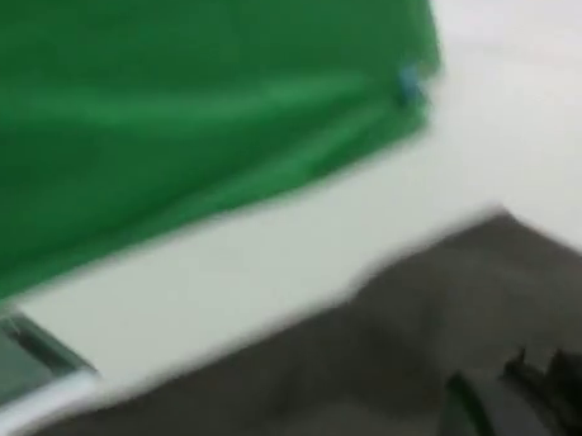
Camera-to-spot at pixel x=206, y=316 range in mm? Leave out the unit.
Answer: 716
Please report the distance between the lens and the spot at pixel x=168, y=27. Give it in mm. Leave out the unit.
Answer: 776
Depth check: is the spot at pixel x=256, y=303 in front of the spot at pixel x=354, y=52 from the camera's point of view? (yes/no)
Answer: Yes
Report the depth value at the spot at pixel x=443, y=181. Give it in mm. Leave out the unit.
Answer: 864
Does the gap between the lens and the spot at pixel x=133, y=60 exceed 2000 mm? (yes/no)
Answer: No
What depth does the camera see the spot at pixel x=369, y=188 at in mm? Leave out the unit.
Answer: 863
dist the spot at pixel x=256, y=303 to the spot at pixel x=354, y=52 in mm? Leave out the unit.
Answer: 258
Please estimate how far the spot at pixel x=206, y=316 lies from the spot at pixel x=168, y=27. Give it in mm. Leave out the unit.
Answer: 203
